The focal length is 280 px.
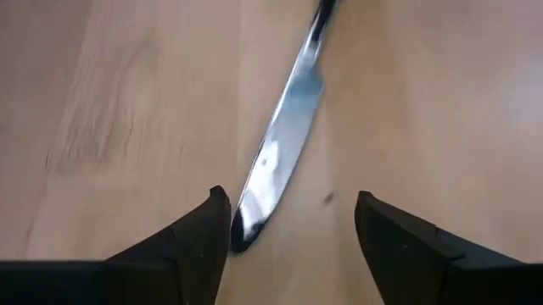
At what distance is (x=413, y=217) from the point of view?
0.082 meters

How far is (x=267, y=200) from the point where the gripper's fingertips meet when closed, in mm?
29

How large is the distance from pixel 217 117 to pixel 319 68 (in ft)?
0.223

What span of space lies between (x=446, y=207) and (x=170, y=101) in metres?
0.159

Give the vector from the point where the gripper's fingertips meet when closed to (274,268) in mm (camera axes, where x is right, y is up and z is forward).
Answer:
(-10, -33, 17)

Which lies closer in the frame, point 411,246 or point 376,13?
point 411,246

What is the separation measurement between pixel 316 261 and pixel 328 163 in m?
0.049

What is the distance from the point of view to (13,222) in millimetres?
129

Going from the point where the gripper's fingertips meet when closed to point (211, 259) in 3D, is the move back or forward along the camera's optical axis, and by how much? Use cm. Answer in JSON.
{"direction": "back", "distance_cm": 3.3}

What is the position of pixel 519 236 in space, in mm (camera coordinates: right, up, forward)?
(122, -41, 135)

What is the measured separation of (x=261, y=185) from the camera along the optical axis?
138mm

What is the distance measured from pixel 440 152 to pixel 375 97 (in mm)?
47

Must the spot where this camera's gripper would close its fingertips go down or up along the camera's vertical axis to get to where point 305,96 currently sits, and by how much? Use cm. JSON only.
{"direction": "up", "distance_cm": 5.3}

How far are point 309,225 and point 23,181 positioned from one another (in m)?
0.145

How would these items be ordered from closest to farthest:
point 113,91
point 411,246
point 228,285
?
point 411,246
point 228,285
point 113,91

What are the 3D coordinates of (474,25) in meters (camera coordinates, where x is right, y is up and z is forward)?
(0.135, 0.087, 0.183)

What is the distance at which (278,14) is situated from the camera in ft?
0.591

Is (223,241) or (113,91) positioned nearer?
(223,241)

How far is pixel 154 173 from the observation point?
140mm

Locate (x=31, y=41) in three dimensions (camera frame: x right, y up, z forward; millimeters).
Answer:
(-148, 69, 166)

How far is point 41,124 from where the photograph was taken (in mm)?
148

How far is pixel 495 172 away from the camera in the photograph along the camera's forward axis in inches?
5.78

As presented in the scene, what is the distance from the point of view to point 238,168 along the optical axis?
0.468 feet

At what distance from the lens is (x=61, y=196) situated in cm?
13.4

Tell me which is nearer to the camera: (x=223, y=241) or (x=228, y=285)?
(x=223, y=241)

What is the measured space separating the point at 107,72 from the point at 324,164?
0.137m

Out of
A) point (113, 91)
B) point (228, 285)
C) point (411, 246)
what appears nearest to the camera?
point (411, 246)
